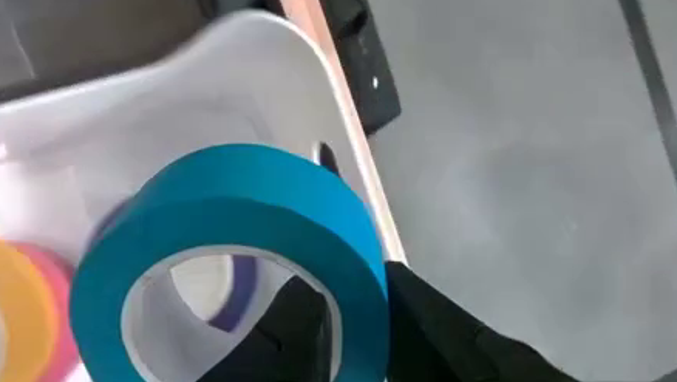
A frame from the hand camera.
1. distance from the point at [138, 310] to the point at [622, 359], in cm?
about 150.3 cm
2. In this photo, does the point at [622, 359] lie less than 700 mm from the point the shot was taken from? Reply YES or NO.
NO
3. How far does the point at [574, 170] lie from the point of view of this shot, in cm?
about 129.9 cm
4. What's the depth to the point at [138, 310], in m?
about 0.090 m
